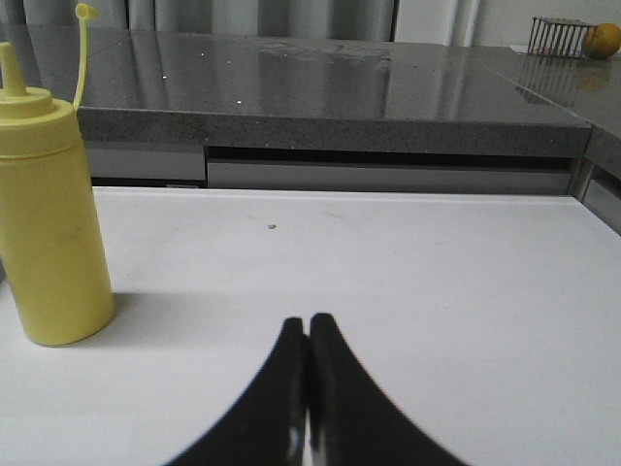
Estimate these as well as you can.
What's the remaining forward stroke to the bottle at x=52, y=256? approximately 184 millimetres
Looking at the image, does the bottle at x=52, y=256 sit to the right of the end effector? no
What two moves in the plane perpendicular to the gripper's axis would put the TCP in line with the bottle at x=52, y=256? 169 millimetres to the left, 59 millimetres down
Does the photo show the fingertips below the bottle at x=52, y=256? yes
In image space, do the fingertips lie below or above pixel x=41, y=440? above
